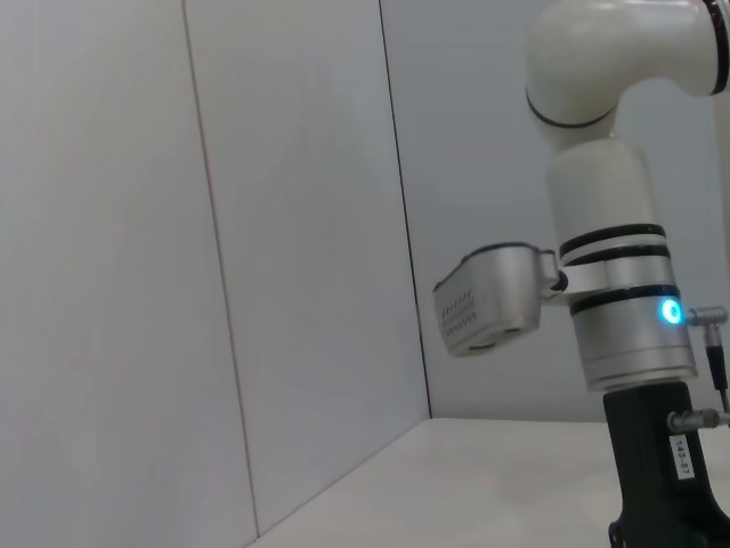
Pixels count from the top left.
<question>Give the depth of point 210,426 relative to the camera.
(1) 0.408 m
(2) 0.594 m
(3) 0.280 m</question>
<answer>(2) 0.594 m</answer>
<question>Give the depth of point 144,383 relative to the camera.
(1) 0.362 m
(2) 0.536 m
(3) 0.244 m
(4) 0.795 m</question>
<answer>(2) 0.536 m</answer>
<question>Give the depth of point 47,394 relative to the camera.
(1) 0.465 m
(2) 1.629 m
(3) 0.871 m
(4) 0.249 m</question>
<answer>(1) 0.465 m</answer>
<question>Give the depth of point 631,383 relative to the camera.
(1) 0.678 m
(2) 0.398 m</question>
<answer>(2) 0.398 m</answer>
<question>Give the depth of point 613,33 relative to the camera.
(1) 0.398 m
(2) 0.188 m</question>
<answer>(1) 0.398 m</answer>
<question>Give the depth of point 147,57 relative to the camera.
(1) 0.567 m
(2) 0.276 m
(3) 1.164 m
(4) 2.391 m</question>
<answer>(1) 0.567 m</answer>
